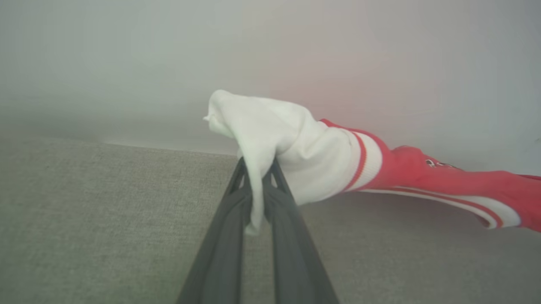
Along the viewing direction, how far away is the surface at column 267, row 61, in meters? about 0.281 m
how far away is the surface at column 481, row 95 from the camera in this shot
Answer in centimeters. about 32.4 cm
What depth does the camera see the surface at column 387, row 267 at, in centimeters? about 19.2 cm
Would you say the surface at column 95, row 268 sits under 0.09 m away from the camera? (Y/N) N
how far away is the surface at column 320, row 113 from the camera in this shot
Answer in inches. about 13.6 in
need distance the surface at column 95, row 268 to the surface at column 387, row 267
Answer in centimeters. about 23.4 cm
